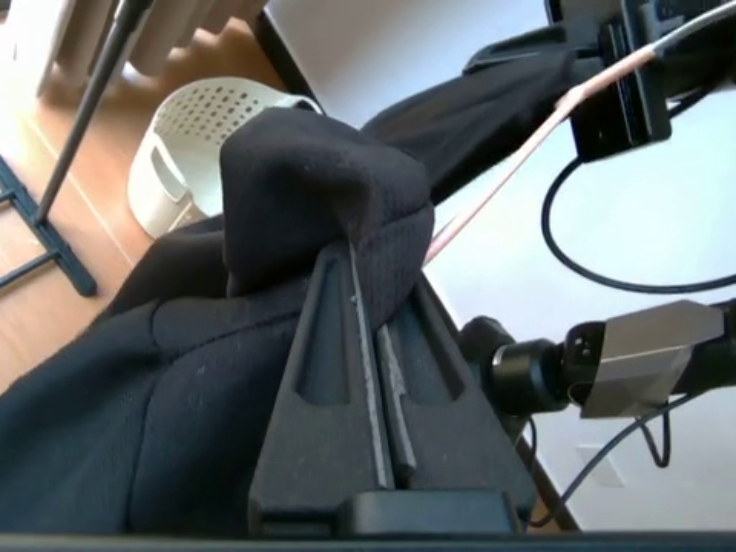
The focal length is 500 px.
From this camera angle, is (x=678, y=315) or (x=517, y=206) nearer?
(x=678, y=315)

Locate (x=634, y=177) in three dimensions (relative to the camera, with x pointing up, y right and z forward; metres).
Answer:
(0.257, 0.687, 1.342)

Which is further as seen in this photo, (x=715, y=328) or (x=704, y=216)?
(x=704, y=216)

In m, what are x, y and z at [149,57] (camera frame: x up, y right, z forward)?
(0.591, -0.590, 1.282)

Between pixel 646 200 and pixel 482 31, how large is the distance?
635mm

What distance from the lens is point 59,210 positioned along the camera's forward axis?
1.168 m

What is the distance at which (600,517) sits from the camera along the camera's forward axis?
1972 millimetres

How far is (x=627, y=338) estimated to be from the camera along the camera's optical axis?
1.737 feet

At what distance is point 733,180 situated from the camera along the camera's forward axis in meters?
1.225

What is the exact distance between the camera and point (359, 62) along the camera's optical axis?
5.367 feet

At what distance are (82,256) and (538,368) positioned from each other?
3.574 feet

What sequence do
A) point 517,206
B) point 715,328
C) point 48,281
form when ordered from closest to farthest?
1. point 715,328
2. point 48,281
3. point 517,206

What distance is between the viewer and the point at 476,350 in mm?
648

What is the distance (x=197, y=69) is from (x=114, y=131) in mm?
374

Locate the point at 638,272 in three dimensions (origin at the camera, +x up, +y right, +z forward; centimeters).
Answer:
(1.1, 75.4, 144.9)

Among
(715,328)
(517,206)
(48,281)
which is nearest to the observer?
(715,328)

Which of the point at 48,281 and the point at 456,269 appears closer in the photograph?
the point at 48,281

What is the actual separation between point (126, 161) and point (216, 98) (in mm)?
328

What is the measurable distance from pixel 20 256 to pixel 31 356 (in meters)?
0.237

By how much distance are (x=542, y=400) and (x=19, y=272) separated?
3.678 feet

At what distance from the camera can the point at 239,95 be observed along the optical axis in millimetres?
1253

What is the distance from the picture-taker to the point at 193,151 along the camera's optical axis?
1.405 m

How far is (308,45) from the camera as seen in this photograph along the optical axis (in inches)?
66.90
